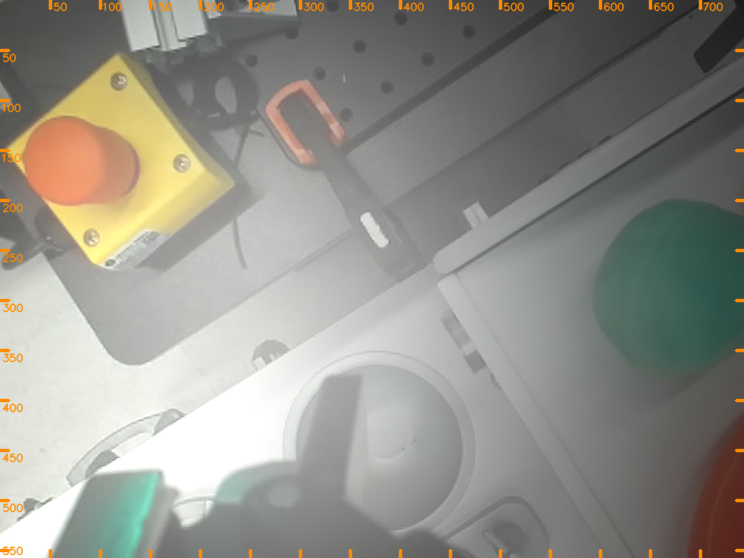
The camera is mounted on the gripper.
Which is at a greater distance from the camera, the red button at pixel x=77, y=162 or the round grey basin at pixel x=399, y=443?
the round grey basin
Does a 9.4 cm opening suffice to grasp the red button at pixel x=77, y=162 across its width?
yes
